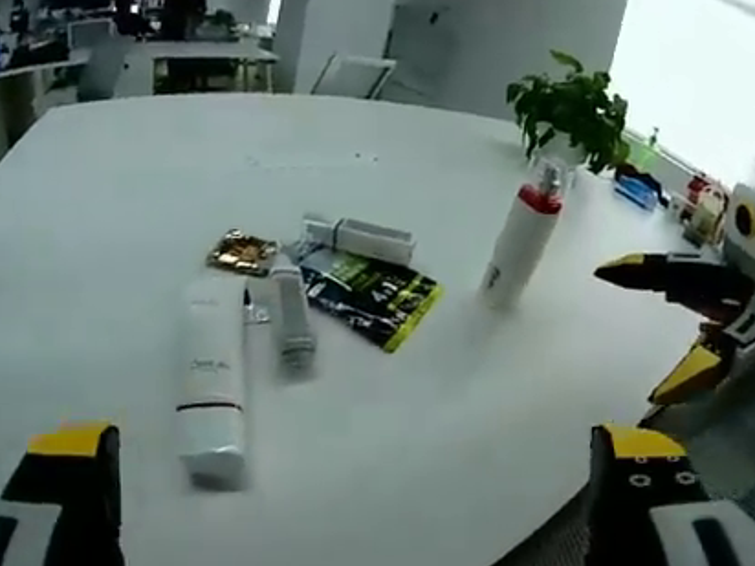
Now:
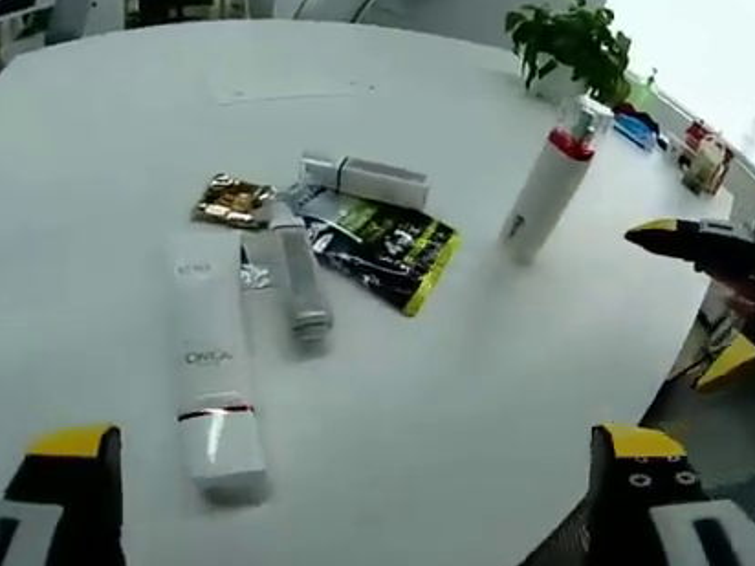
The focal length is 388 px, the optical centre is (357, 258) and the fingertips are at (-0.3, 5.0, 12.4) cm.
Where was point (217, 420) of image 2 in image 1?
[210, 413]
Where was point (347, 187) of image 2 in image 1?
[342, 245]
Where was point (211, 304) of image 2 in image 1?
[217, 333]
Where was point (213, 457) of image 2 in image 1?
[204, 442]
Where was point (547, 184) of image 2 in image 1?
[519, 237]
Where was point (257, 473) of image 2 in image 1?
[243, 458]
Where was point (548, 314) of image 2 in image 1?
[522, 354]
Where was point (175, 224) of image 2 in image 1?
[191, 268]
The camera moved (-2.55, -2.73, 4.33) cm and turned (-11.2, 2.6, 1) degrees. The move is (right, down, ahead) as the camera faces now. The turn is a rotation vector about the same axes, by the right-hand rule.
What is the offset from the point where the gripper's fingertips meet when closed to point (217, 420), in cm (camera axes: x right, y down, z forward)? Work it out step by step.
In image 1: (210, 413)
Lens distortion: significant, but it mostly cancels in the depth
Corrected for the turn = (210, 413) rotated by (11.2, -2.6, -1) degrees = (200, 335)
Disparity in y = 335 - 420 = -85 px
Pixels from centre = 335 - 258 = 77 px
Depth = (focal length * move down - pixels from centre * move ahead) / disparity = (388 * (-2.73) - 77 * 4.33) / (-85) = (-1059.24 - 333.41) / (-85) = -1392.65 / (-85) = 16.4 cm
Right of the camera ≈ -6.7 cm
Down from the camera ≈ 7.7 cm
Offset = (right, down, depth) - fingertips = (-6.7, 7.7, 16.4) - (-0.3, 5.0, 12.4) = (-6.4, 2.7, 4.0) cm
If I closed now, would that point be between the fingertips? no
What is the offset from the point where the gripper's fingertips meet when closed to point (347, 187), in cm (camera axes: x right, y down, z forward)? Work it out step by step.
In image 1: (342, 245)
Lens distortion: small
Corrected for the turn = (342, 245) rotated by (11.2, -2.6, -1) degrees = (323, 168)
Disparity in x = 323 - 347 = -24 px
Pixels from centre = 323 - 357 = -34 px
Depth = (focal length * move right - pixels from centre * move ahead) / disparity = (388 * (-2.55) - (-34) * 4.33) / (-24) = (-989.4 - (-147.22)) / (-24) = -842.18 / (-24) = 35.1 cm
Right of the camera = (x - centre x) * depth / focal length = (347 - 357) * 35.1 / 388 = -0.9 cm
Down from the camera = (y - centre y) * depth / focal length = (187 - 258) * 35.1 / 388 = -6.4 cm
Offset = (right, down, depth) - fingertips = (-0.9, -6.4, 35.1) - (-0.3, 5.0, 12.4) = (-0.6, -11.4, 22.7) cm
If I closed now, would that point be between the fingertips? no
